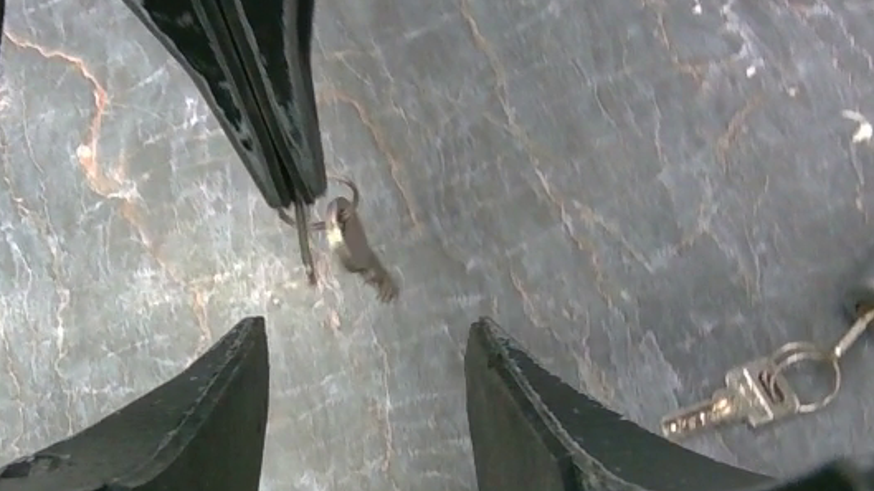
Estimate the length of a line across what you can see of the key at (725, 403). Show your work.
True size ≈ 4.0 cm
Edges: (661, 425), (785, 384)
Size in the image = √((785 − 661)² + (425 − 384)²) = 131 px
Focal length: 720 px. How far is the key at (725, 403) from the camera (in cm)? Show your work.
Distance = focal length × true size / size in the image = 720 × 4.0 / 131 = 22.0 cm
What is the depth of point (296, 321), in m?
0.253
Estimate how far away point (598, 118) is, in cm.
26.0
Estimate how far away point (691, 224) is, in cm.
24.4
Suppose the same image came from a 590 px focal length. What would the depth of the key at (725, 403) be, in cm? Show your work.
Distance = focal length × true size / size in the image = 590 × 4.0 / 131 = 18.0 cm
